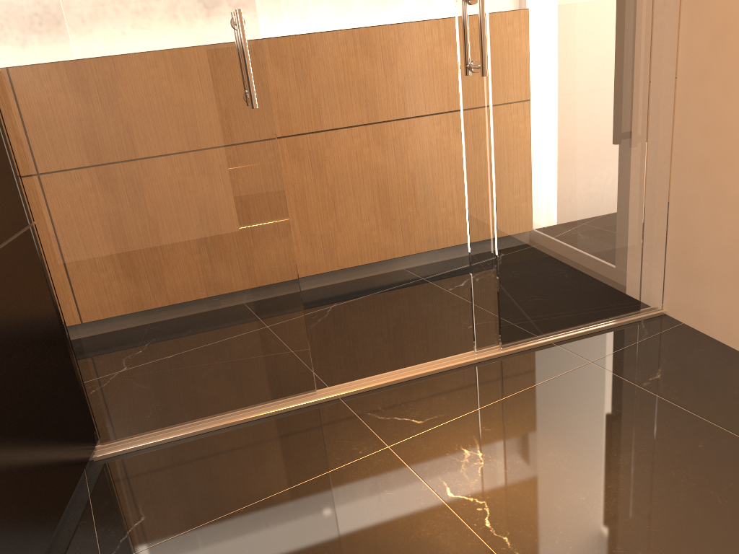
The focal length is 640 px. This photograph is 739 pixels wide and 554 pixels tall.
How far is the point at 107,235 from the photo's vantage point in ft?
7.39

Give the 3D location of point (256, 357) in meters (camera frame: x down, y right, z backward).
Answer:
(0.32, -0.45, -2.57)

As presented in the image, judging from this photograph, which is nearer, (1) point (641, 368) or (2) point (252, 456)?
(2) point (252, 456)

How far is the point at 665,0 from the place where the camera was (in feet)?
8.47

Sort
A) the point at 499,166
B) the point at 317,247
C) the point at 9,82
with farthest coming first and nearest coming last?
the point at 317,247, the point at 499,166, the point at 9,82

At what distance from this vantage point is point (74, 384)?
7.67 ft

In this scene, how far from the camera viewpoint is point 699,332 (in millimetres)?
2889

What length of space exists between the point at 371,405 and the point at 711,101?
184 centimetres

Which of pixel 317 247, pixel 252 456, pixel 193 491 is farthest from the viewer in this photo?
pixel 317 247

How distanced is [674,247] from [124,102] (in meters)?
2.40

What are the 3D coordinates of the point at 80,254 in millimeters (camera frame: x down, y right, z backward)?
(-80, -1015, -2247)

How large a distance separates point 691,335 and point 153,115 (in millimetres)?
2422

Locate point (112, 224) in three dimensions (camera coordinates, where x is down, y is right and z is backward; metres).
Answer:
(-0.18, -0.90, -2.25)

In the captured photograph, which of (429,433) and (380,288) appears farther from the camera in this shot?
(380,288)

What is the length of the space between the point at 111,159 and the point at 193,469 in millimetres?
1139

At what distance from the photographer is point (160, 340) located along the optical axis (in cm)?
243

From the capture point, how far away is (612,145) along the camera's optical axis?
272cm

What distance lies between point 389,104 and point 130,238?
73.8 inches

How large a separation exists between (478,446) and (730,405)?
3.10ft

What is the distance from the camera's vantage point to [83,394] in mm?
2405

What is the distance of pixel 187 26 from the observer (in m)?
2.12

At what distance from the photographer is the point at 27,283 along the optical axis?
2.08 metres

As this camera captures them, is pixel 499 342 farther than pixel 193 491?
Yes
